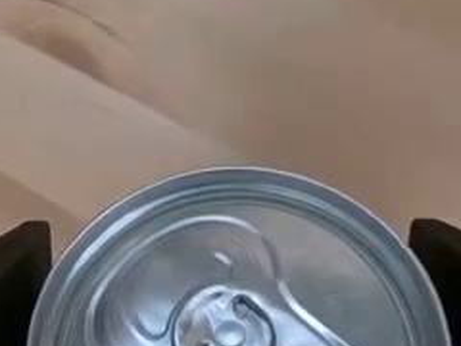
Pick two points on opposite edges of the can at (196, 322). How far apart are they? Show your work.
Actual size ≈ 5.4 cm
Edge pixels: (31, 322), (444, 322)
Apparent size = 444 − 31 = 413 px
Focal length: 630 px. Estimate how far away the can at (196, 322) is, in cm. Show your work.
Depth = focal length × actual size / apparent size = 630 × 5.4 / 413 = 8.2 cm
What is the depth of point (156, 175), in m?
0.176
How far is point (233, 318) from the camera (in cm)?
8.3
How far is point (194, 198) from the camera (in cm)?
9.1
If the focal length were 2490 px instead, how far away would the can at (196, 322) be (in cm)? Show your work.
Depth = focal length × actual size / apparent size = 2490 × 5.4 / 413 = 32.6 cm
